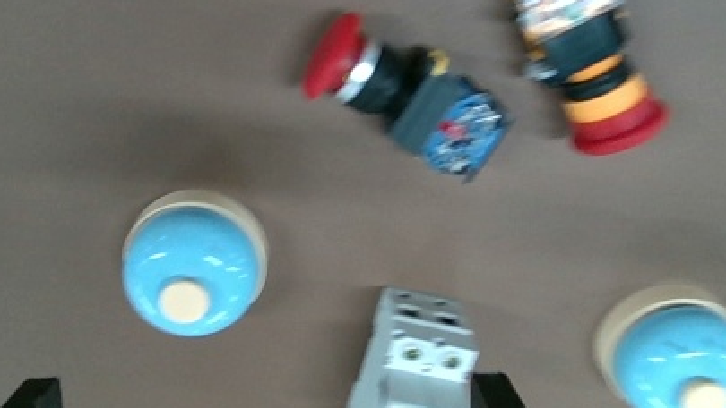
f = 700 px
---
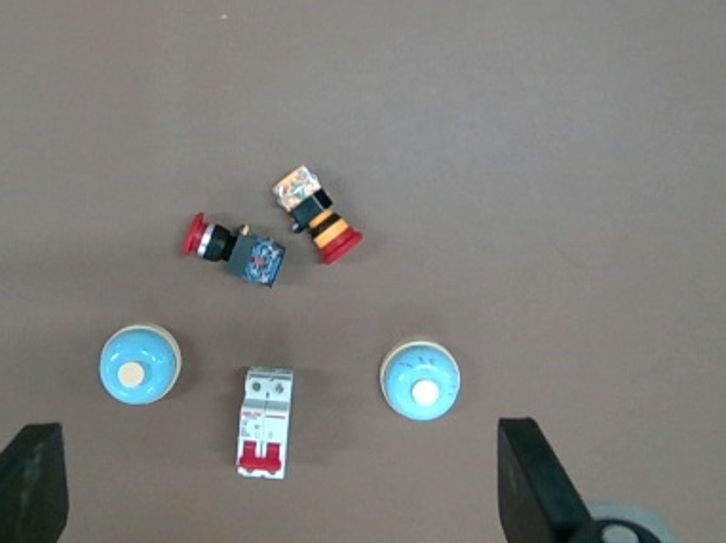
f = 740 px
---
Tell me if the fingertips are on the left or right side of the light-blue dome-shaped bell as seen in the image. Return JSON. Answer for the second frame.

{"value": "right"}

